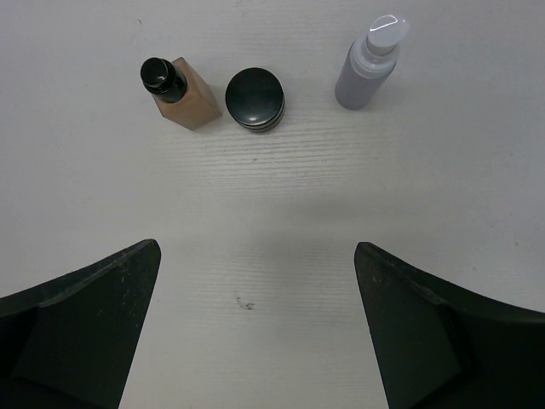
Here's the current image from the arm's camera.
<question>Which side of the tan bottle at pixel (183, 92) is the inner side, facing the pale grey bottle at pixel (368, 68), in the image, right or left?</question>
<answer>Right</answer>
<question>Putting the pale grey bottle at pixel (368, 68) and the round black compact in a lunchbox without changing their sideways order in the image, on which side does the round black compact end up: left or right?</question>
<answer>Left</answer>
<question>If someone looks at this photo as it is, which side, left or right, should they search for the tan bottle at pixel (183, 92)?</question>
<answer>Left</answer>
